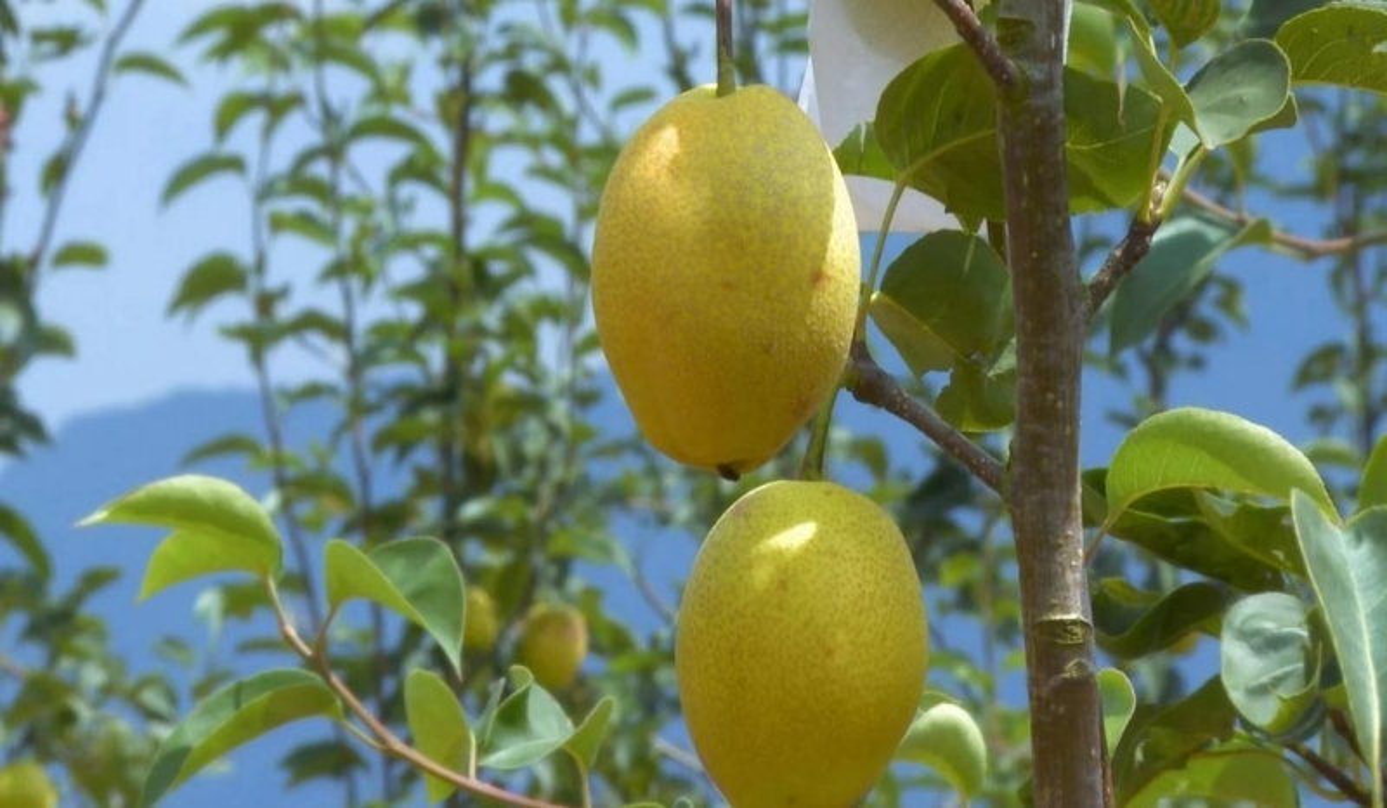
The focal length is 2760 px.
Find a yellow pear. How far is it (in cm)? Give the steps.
Pixel: (725, 276)
Edges: (722, 474), (732, 92)
Size in the image = sqrt((732 - 722)^2 + (474 - 92)^2) = 382 px
True size: about 10.9 cm
Distance = focal length * true size / size in the image = 2760 * 10.9 / 382 = 78.8 cm
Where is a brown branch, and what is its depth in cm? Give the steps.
Pixel: (918, 417)
Edges: (852, 363), (1002, 482)
Size in the image = sqrt((1002 - 852)^2 + (482 - 363)^2) = 191 px
True size: about 5.8 cm
Distance = focal length * true size / size in the image = 2760 * 5.8 / 191 = 83.8 cm
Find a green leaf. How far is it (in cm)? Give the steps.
Pixel: (966, 136)
Edges: (876, 122), (1160, 149)
Size in the image = sqrt((1160 - 876)^2 + (149 - 122)^2) = 285 px
True size: about 8.6 cm
Distance = focal length * true size / size in the image = 2760 * 8.6 / 285 = 83.3 cm
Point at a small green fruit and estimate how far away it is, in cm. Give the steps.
Pixel: (553, 644)
Edges: (552, 689), (555, 606)
Size in the image = sqrt((555 - 552)^2 + (689 - 606)^2) = 83 px
True size: about 7.2 cm
Distance = focal length * true size / size in the image = 2760 * 7.2 / 83 = 239.4 cm
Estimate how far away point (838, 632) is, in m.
0.78
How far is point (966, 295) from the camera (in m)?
0.89
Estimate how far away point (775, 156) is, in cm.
79.2
